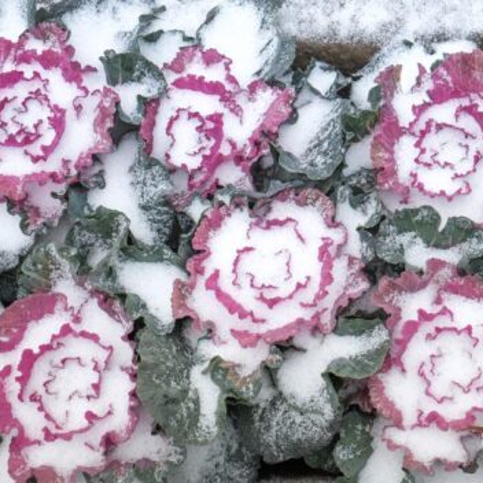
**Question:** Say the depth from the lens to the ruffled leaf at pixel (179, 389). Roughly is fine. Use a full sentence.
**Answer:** The distance from the camera to the ruffled leaf at pixel (179, 389) comes out to 4 feet.

